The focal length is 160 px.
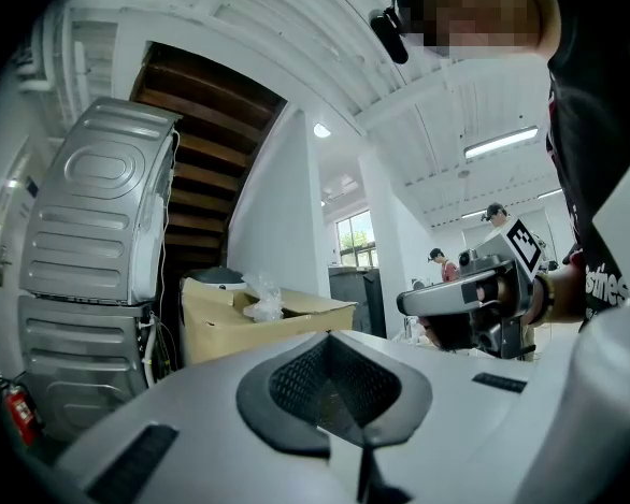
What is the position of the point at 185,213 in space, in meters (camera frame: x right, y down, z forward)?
(-1.413, -0.424, 1.493)

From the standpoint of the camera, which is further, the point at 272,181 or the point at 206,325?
the point at 272,181

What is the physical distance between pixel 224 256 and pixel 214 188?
938mm

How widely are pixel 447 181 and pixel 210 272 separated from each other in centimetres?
370.3

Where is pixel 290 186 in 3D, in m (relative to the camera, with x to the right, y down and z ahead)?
(-0.183, -0.492, 1.165)

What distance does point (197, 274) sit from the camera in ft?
3.458

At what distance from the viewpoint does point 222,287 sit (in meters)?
1.102

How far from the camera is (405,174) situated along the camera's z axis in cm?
248.0

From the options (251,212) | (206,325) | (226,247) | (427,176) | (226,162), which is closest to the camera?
(206,325)

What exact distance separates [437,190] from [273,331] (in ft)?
13.292

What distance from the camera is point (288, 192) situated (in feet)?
3.853

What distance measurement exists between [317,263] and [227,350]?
25.36 inches

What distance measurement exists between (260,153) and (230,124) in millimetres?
540

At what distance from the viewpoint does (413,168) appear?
7.540ft

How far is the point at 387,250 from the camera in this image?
1442mm

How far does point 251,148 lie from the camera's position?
4.574ft

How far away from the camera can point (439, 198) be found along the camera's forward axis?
321.4 centimetres

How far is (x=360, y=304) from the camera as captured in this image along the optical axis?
1270 mm

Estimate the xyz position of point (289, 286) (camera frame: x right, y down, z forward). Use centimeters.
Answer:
(-16.5, 22.4, 103.7)

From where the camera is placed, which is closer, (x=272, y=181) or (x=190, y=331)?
(x=190, y=331)

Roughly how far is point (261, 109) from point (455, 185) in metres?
3.782

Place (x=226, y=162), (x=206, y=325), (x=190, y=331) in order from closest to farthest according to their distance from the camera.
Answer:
(x=206, y=325) < (x=190, y=331) < (x=226, y=162)

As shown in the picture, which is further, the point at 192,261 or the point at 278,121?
the point at 192,261
